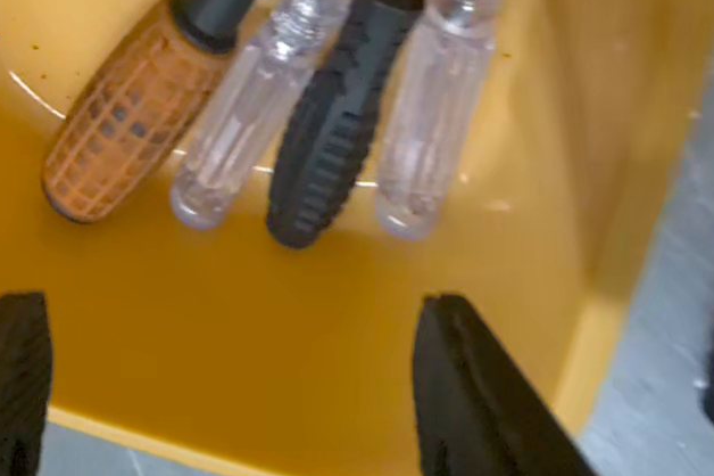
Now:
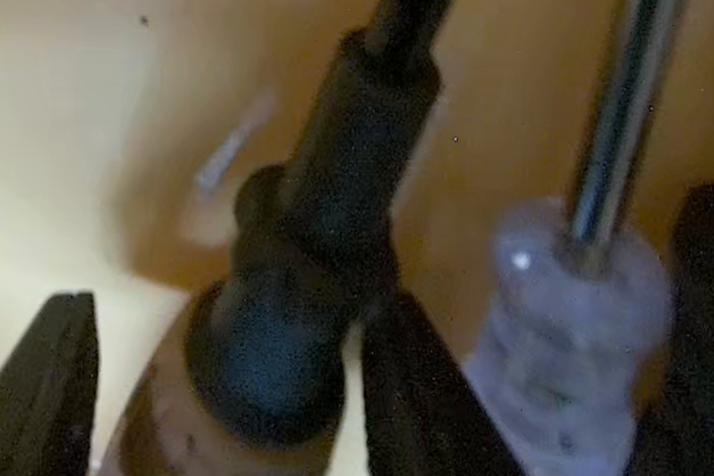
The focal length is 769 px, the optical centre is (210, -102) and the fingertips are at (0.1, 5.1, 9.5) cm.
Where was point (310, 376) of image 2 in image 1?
[229, 23]
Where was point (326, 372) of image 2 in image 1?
[225, 25]
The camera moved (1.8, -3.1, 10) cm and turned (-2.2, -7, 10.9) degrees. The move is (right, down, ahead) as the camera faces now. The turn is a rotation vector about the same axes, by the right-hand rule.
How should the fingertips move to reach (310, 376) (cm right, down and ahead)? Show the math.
In image 1: (229, 23)
Lens distortion: small
Corrected for the turn = (229, 23) rotated by (2.2, 7, -10.9) degrees = (344, -20)
Shift in y = -20 − 376 = -396 px
Pixels from centre = -20 − (-102) = 82 px
Depth = (focal length × move down − pixels from centre × move ahead) / shift = (769 × (-3.1) − 82 × 10) / (-396) = (-2383.9 − 820) / (-396) = -3203.9 / (-396) = 8.1 cm
Right of the camera ≈ 1.1 cm
Down from the camera ≈ 4.7 cm
From the fingertips = (right, down, depth) − fingertips = (1.1, 4.7, 8.1) − (0.1, 5.1, 9.5) = (1.0, -0.4, -1.4) cm
Would closing now pinch that exact spot? yes
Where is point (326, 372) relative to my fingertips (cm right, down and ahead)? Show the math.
In image 1: (225, 25)
Lens distortion: small
Corrected for the turn = (225, 25) rotated by (2.2, 7, -10.9) degrees = (340, -18)
Shift in y = -18 − 372 = -390 px
Pixels from centre = -18 − (-102) = 84 px
Depth = (focal length × move down − pixels from centre × move ahead) / shift = (769 × (-3.1) − 84 × 10) / (-390) = (-2383.9 − 840) / (-390) = -3223.9 / (-390) = 8.3 cm
Right of the camera ≈ 1.2 cm
Down from the camera ≈ 4.8 cm
From the fingertips = (right, down, depth) − fingertips = (1.2, 4.8, 8.3) − (0.1, 5.1, 9.5) = (1.1, -0.3, -1.2) cm
Would closing now pinch that exact spot? yes
